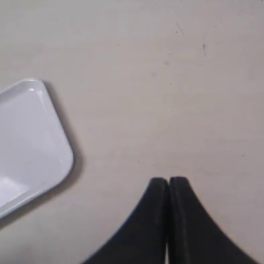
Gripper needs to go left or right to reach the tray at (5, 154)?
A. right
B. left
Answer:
B. left
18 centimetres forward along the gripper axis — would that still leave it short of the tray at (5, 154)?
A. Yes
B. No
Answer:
A. Yes
